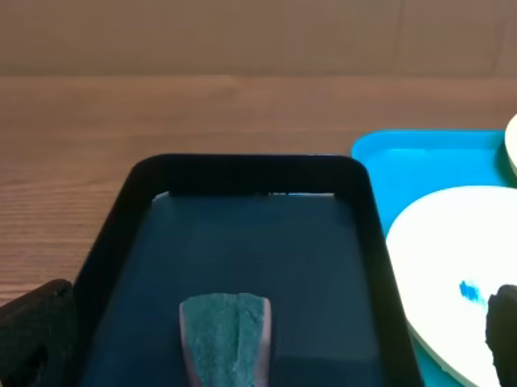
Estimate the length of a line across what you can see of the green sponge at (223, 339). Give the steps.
Real size: about 4.7 cm
Edge pixels: (182, 339), (268, 339)
Apparent size = 268 - 182 = 86 px
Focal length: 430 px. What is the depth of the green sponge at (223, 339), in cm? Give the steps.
Depth = focal length * real size / apparent size = 430 * 4.7 / 86 = 23.5 cm
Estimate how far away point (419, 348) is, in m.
0.25
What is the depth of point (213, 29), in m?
0.58
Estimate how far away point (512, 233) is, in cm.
32.1
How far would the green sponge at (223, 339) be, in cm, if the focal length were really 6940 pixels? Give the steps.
Depth = focal length * real size / apparent size = 6940 * 4.7 / 86 = 379.3 cm
